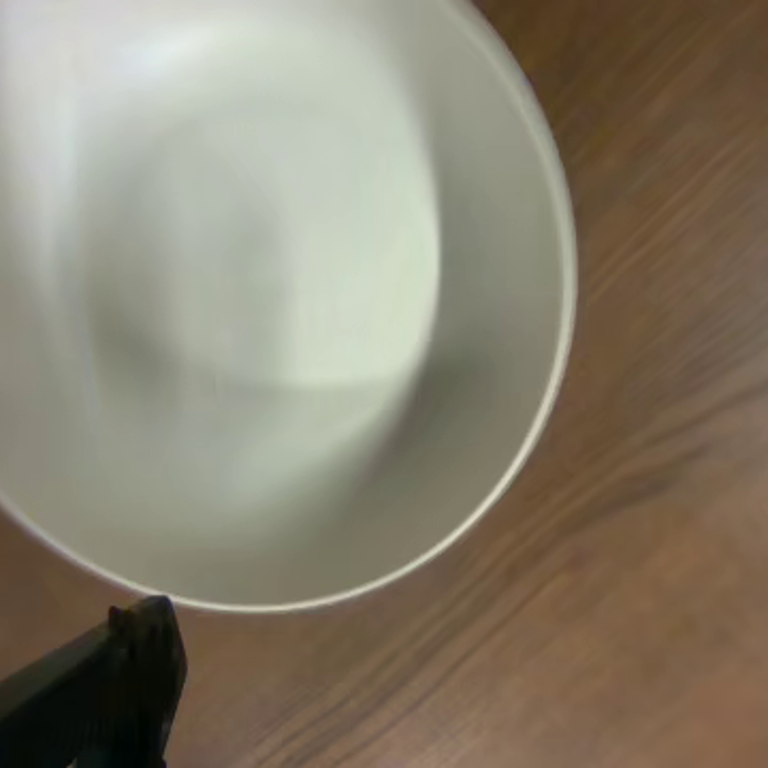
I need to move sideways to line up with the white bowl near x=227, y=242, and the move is 0.09 meters to the left.
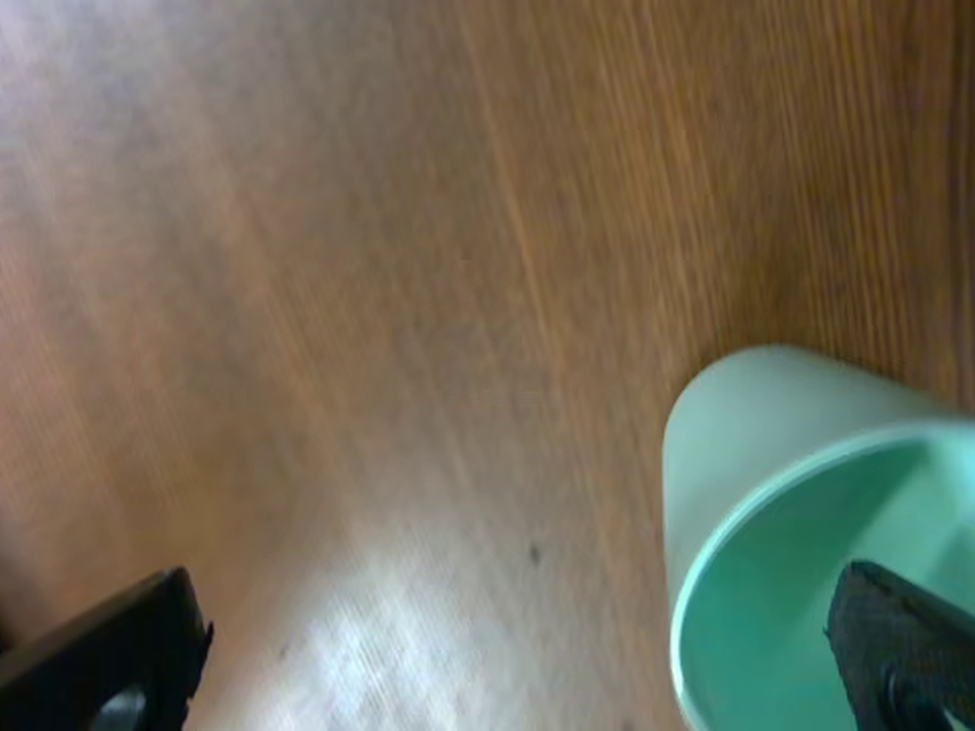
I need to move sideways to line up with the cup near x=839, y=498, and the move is 0.08 meters to the right.
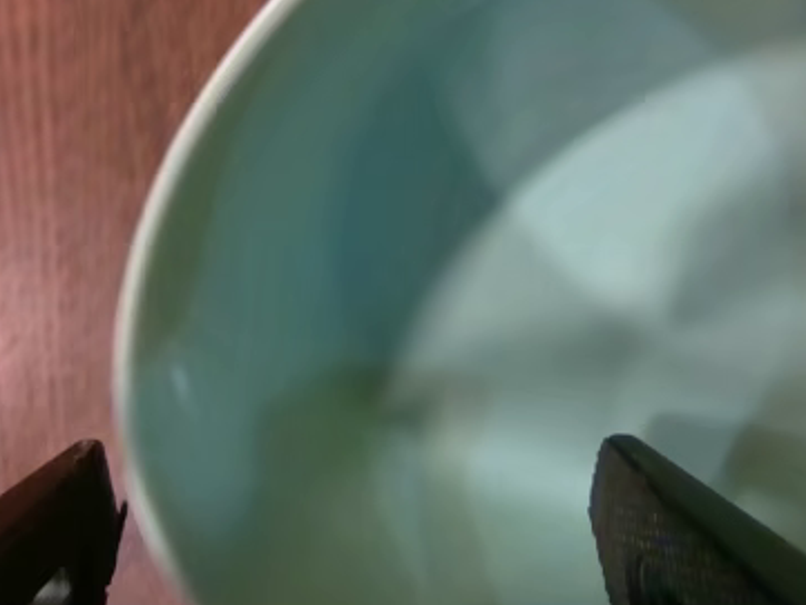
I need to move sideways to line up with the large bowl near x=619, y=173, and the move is 0.04 meters to the right.
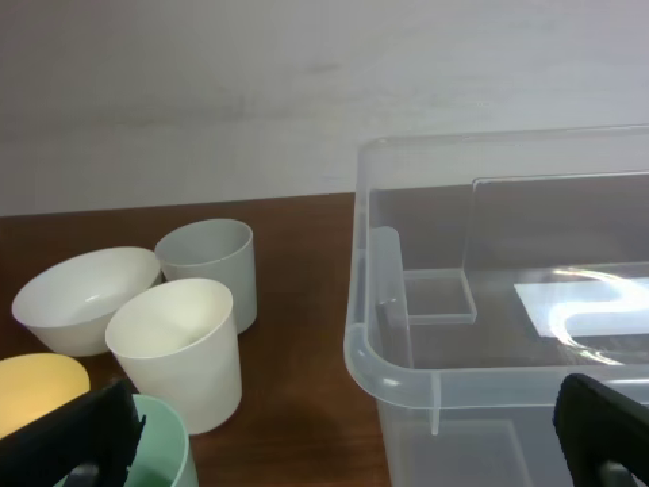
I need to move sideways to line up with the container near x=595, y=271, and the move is 0.23 meters to the right.
